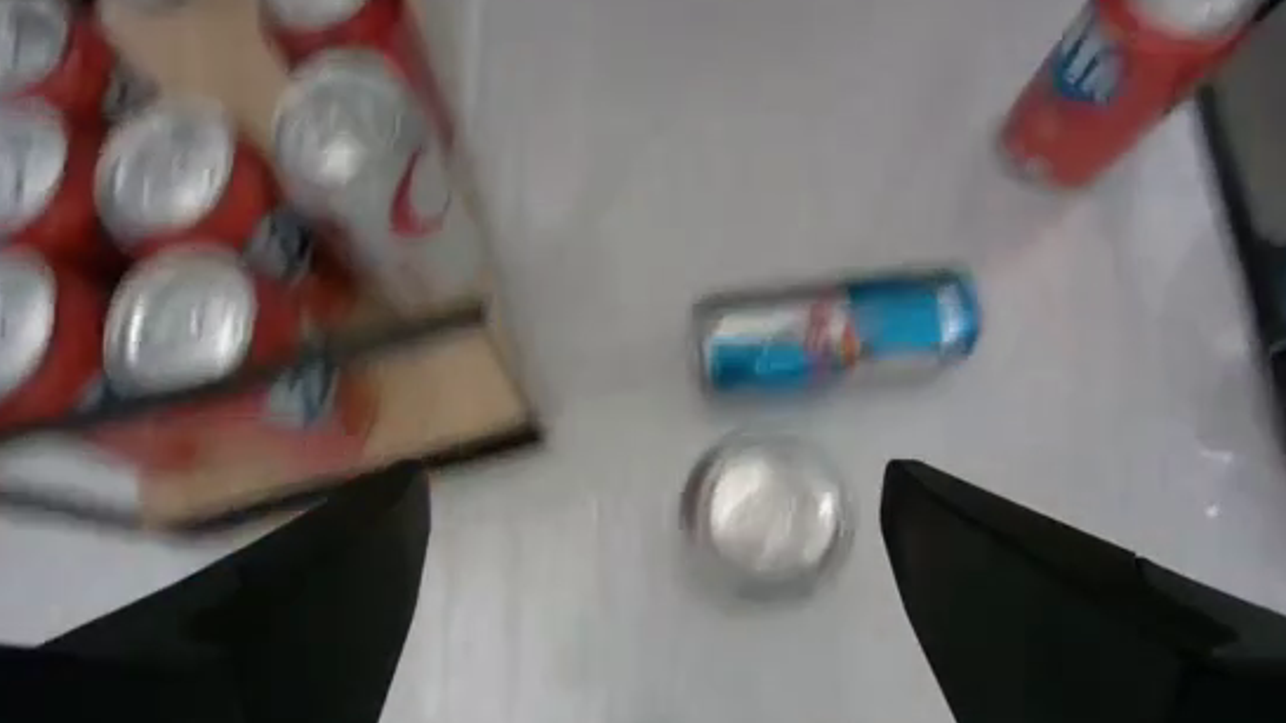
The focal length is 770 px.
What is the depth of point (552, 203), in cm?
45.9
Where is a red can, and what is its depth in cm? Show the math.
Position in the image: (1155, 31)
Endpoints: (1088, 7), (1181, 100)
Size in pixels = √((1181 − 1088)² + (100 − 7)²) = 132 px
Actual size ≈ 6.1 cm
Depth = focal length × actual size / size in pixels = 770 × 6.1 / 132 = 35.6 cm
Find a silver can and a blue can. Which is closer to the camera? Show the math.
Silver can: at (361, 161), depth ≈ 27.8 cm
Blue can: at (799, 337), depth ≈ 36.7 cm
Depths: 27.8 < 36.7
Closer: silver can
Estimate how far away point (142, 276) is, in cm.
26.7
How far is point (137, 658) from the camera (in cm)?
5.2
